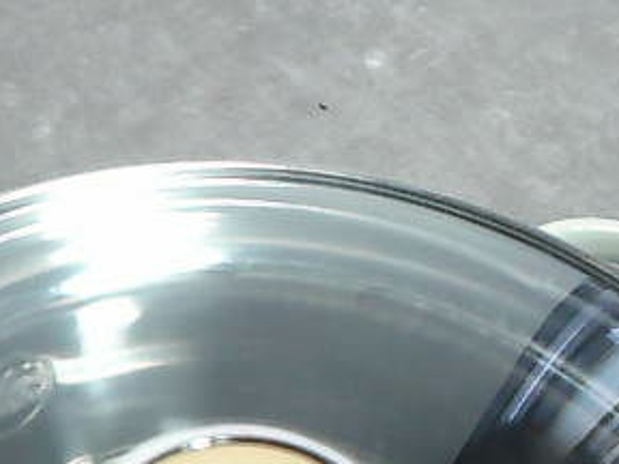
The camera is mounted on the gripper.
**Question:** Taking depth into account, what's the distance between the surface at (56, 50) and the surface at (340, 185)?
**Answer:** I get 26.9 cm.

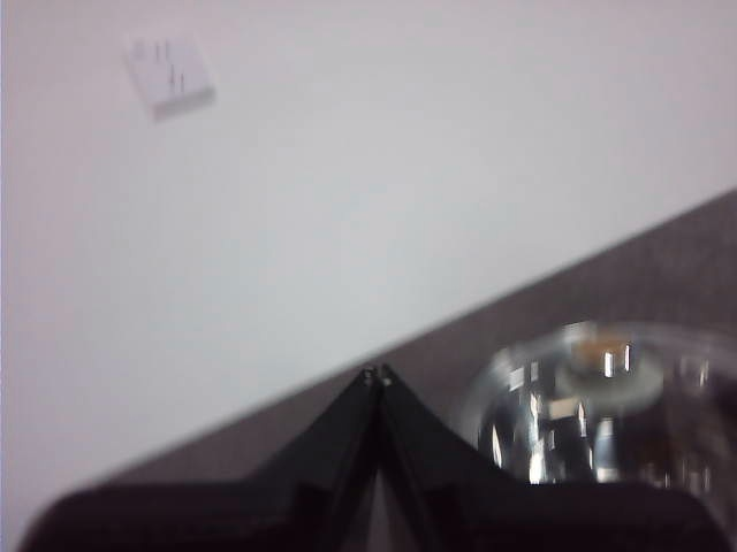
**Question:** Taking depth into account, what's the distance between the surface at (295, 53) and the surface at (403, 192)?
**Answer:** I get 25.3 cm.

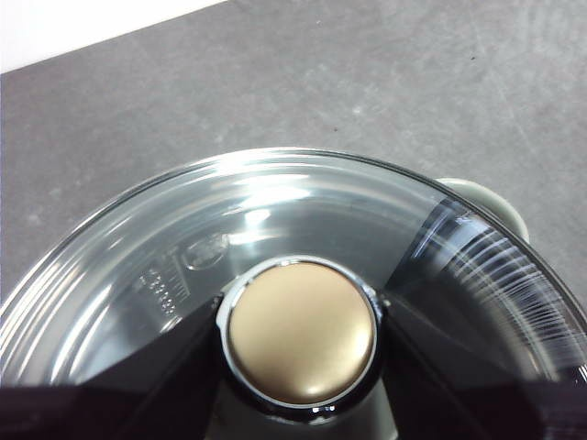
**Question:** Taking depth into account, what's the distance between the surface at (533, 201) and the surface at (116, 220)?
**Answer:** I get 36.8 cm.

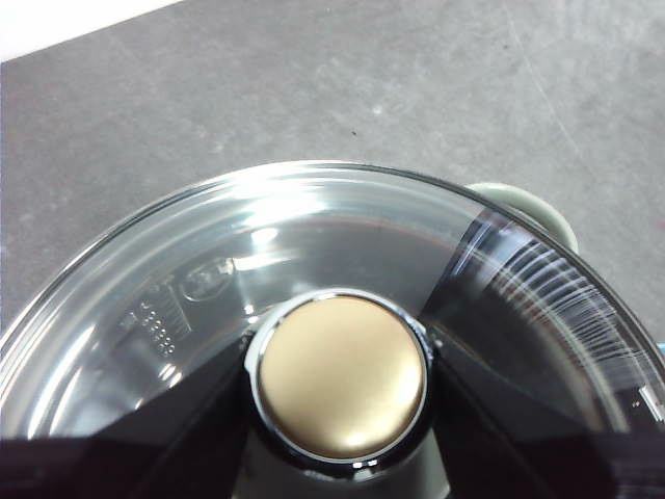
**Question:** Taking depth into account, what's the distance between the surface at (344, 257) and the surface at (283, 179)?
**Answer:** I get 4.7 cm.

